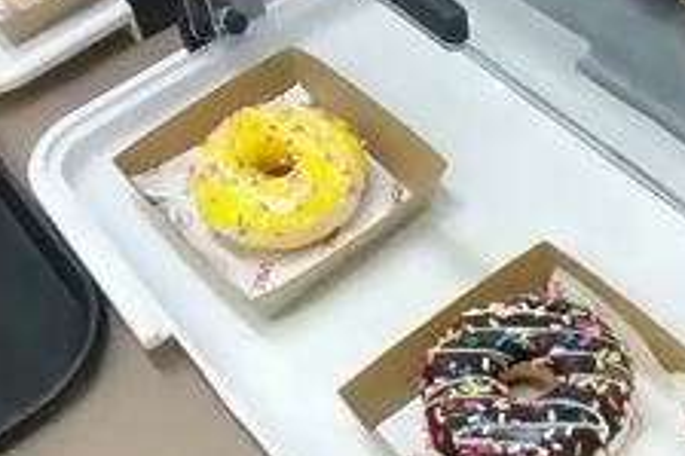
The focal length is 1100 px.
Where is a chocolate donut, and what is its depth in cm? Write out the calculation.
Location: (530, 384)
Opposite edges: (427, 419), (631, 368)
Size in the image = sqrt((631 - 427)^2 + (419 - 368)^2) = 210 px
Actual size ≈ 9.1 cm
Distance from the camera = focal length * actual size / size in the image = 1100 * 9.1 / 210 = 47.7 cm
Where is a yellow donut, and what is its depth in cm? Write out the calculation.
Location: (279, 175)
Opposite edges: (194, 177), (365, 177)
Size in the image = 365 - 194 = 171 px
Actual size ≈ 9.1 cm
Distance from the camera = focal length * actual size / size in the image = 1100 * 9.1 / 171 = 58.5 cm
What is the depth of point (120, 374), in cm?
53.9
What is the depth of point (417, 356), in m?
0.50
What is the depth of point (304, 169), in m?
0.57
